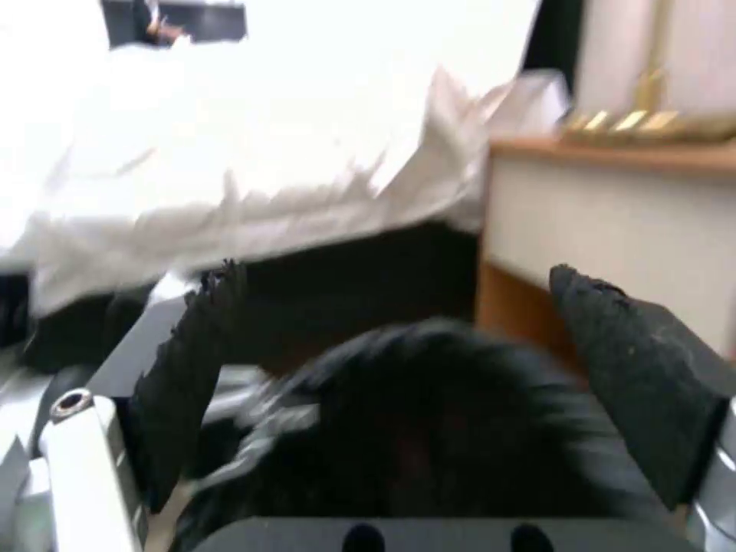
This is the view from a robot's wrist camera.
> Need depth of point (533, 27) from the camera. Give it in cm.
~82.7cm
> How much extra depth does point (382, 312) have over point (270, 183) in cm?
~22.9cm
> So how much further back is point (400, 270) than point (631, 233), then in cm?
~28.5cm
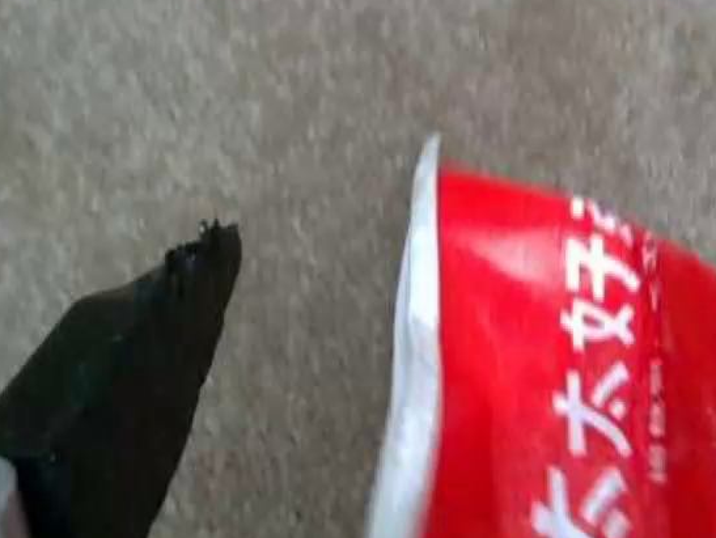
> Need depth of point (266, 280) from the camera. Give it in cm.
~16.4cm
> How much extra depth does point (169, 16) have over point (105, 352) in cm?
~9.7cm
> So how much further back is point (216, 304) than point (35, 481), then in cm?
~4.2cm
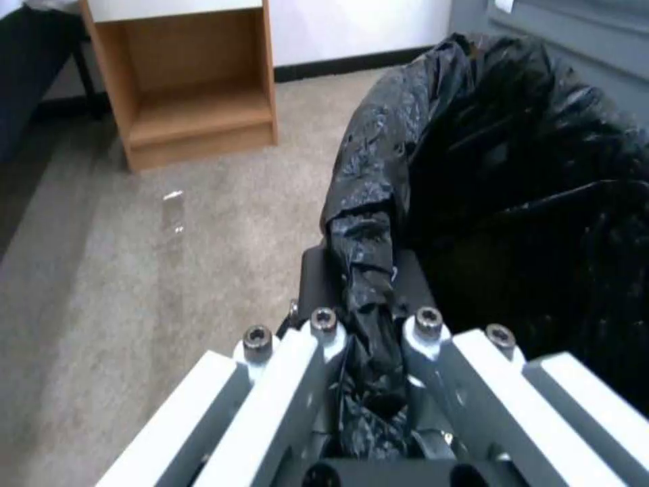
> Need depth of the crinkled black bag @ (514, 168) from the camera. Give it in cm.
~18.4cm
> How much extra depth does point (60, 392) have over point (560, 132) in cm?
~31.1cm
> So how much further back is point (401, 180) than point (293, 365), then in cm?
~3.5cm
